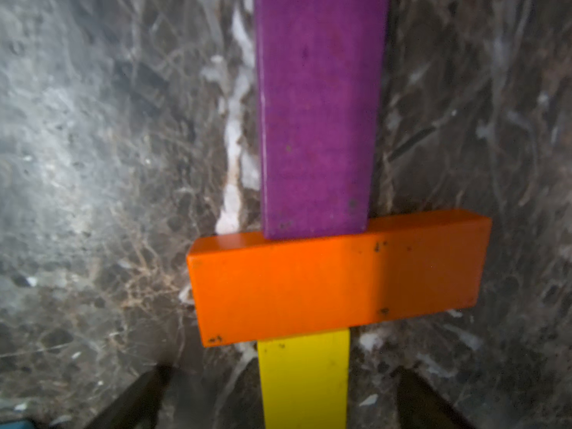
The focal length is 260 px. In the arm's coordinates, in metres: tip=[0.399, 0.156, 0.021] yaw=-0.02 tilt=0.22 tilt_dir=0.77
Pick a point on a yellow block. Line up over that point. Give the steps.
Yellow block: pixel (303, 395)
Spot straight below the gripper: (275, 385)
Gap right in the image ≈ 0.008 m
Gap up in the image ≈ 0.002 m
Image right, in the arm's axes = (cos(yaw), sin(yaw)) = (cos(-0.02), sin(-0.02)) = (1.000, -0.020)
Image up, in the arm's axes = (-sin(yaw), cos(yaw)) = (0.020, 1.000)
Move = gap right · image right + gap up · image up = 0.008 · (1.000, -0.020) + 0.002 · (0.020, 1.000) = (0.008, 0.002) m
New position = tip + move = (0.399, 0.156) + (0.008, 0.002) = (0.407, 0.158) m
Distance to move = √(0.008² + 0.002²) = 0.008 m
Lined up before the move (within 0.02 m)? 0.008 < 0.02, so yes
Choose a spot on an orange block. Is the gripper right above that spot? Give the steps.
Orange block: pixel (339, 275)
Spot straight below the gripper: (275, 385)
Gap right in the image ≈ 0.017 m
Gap up in the image ≈ 0.043 m
Image right, in the arm's axes = (cos(yaw), sin(yaw)) = (cos(-0.02), sin(-0.02)) = (1.000, -0.020)
Image up, in the arm's axes = (-sin(yaw), cos(yaw)) = (0.020, 1.000)
Move = gap right · image right + gap up · image up = 0.017 · (1.000, -0.020) + 0.043 · (0.020, 1.000) = (0.018, 0.043) m
New position = tip + move = (0.399, 0.156) + (0.018, 0.043) = (0.417, 0.199) m
Distance to move = √(0.018² + 0.043²) = 0.047 m
Lined up (within 0.02 m)? 0.047 ≥ 0.02, so no
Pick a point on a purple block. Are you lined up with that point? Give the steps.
Purple block: pixel (316, 119)
Spot straight below the gripper: (275, 385)
Gap right in the image ≈ 0.007 m
Gap up in the image ≈ 0.083 m
Image right, in the arm's axes = (cos(yaw), sin(yaw)) = (cos(-0.02), sin(-0.02)) = (1.000, -0.020)
Image up, in the arm's axes = (-sin(yaw), cos(yaw)) = (0.020, 1.000)
Move = gap right · image right + gap up · image up = 0.007 · (1.000, -0.020) + 0.083 · (0.020, 1.000) = (0.009, 0.083) m
New position = tip + move = (0.399, 0.156) + (0.009, 0.083) = (0.408, 0.239) m
Distance to move = √(0.009² + 0.083²) = 0.083 m
Lined up (within 0.02 m)? 0.083 ≥ 0.02, so no
